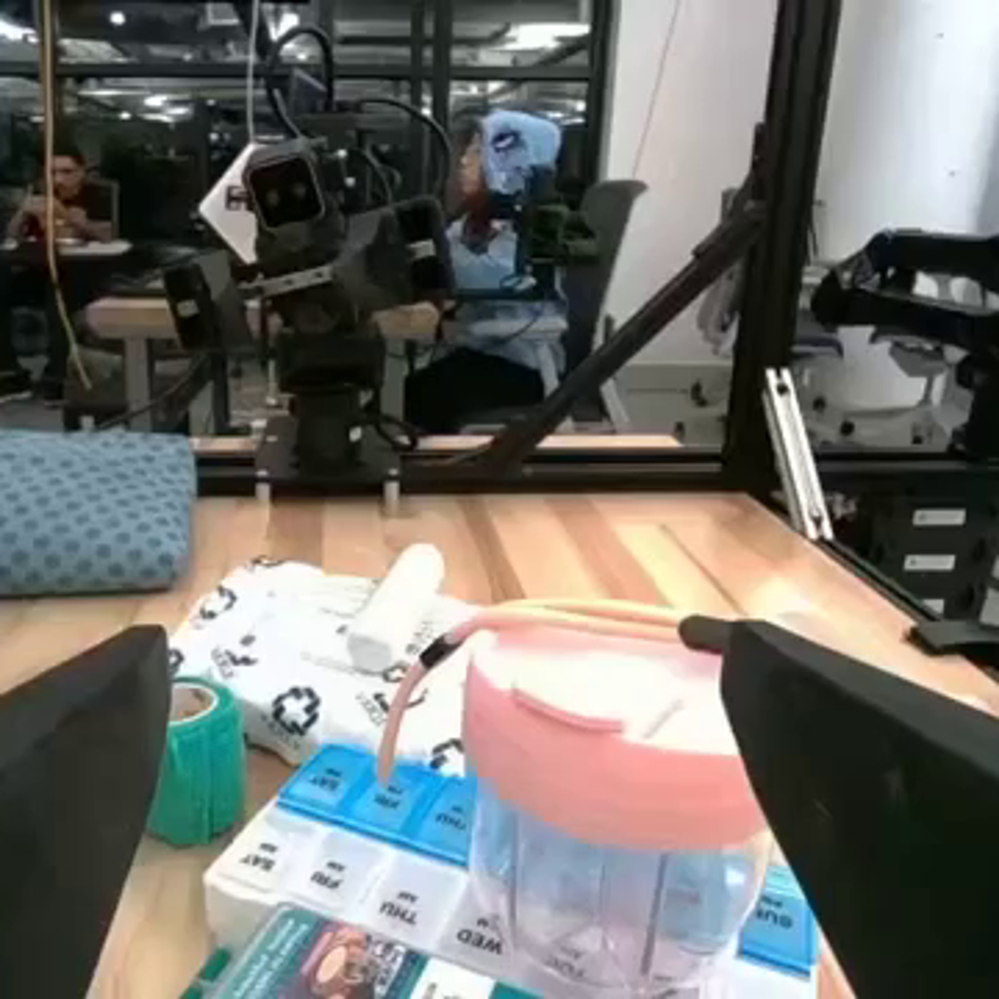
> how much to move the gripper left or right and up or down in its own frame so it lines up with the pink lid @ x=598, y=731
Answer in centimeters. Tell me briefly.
It's 4.3 cm to the right and 6.6 cm down.
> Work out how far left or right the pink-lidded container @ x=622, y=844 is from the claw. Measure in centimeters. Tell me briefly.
Around 4.8 cm to the right.
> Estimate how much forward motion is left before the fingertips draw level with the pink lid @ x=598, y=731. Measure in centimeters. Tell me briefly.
8.5 cm or so.
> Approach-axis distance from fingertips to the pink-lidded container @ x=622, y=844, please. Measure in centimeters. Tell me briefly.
Roughly 7.4 cm ahead of the tips.
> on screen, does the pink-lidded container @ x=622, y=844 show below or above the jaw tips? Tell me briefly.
The pink-lidded container @ x=622, y=844 appears below the jaw tips in the camera image.
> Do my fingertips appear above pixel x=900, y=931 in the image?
Yes.
